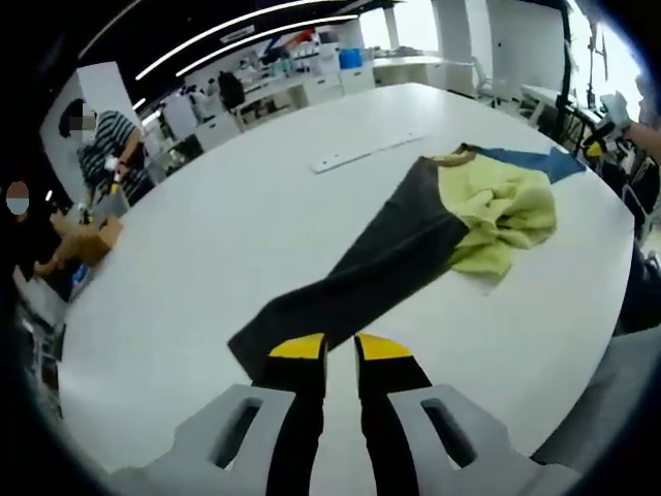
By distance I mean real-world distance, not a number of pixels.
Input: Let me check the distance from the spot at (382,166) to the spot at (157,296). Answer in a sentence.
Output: It's about 0.506 m.
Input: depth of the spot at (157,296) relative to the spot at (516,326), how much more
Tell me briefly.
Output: Around 0.130 m, I think.
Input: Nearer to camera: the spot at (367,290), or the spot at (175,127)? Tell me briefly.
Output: Looks like the spot at (367,290).
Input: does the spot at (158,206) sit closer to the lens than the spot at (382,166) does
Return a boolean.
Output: False
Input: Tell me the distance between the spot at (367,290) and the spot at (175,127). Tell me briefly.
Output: Around 2.459 m.
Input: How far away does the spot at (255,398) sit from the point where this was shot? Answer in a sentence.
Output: It's about 0.057 m away.
